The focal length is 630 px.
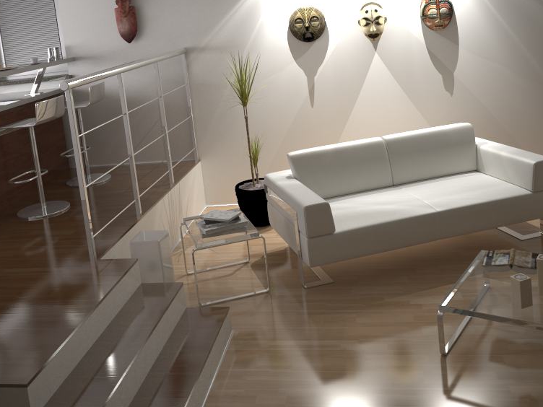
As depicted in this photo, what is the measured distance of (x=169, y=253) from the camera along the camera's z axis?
401cm

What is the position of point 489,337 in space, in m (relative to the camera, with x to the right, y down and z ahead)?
(1.10, 0.66, 3.42)

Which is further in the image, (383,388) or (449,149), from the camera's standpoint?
(449,149)

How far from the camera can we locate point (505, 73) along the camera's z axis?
523 cm

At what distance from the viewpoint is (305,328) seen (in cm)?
368

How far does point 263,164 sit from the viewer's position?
5.80 metres

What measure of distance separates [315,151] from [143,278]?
149cm

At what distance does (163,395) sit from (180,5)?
11.9 feet

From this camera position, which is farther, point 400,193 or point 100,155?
point 100,155

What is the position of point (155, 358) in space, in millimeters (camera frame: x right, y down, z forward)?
(-564, 736, 3226)

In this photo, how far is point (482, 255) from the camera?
147 inches

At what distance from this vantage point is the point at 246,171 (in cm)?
584

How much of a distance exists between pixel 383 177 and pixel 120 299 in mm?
2113

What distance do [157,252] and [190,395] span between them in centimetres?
111

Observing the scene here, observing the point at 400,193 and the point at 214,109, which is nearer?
the point at 400,193

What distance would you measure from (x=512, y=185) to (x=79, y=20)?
394cm

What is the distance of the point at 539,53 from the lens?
16.9ft

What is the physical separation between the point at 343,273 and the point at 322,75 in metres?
1.94

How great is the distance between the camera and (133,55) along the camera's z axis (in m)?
5.66

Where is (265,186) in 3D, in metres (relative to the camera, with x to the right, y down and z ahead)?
(-0.04, -0.13, 4.66)

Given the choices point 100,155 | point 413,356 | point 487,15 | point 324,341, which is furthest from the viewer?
point 100,155

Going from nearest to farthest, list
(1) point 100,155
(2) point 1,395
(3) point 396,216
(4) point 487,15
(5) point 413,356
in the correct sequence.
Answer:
(2) point 1,395, (5) point 413,356, (3) point 396,216, (4) point 487,15, (1) point 100,155

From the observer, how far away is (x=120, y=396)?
9.22ft
